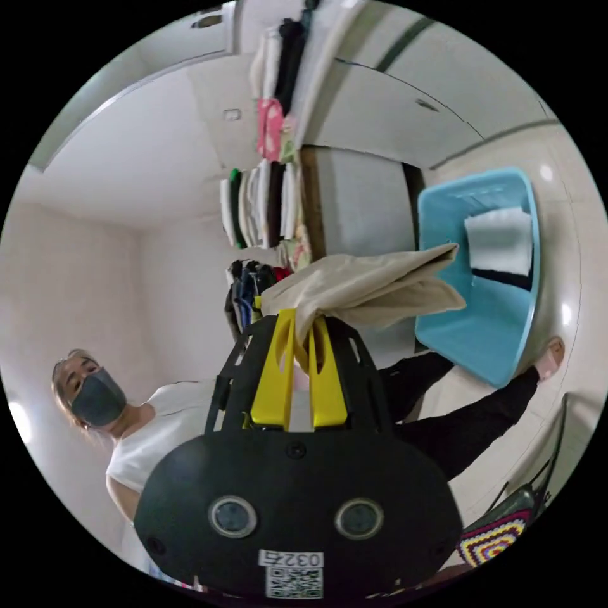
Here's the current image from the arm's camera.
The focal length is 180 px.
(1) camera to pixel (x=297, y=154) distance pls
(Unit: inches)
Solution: roughly 21 in
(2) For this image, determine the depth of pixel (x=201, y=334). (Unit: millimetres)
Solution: roughly 2133 mm
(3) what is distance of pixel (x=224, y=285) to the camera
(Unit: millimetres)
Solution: roughly 2059 mm
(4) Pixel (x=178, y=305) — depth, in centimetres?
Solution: roughly 203 cm
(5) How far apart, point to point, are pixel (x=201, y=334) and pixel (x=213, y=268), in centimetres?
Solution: roughly 87 cm
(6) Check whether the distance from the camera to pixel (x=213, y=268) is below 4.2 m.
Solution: yes
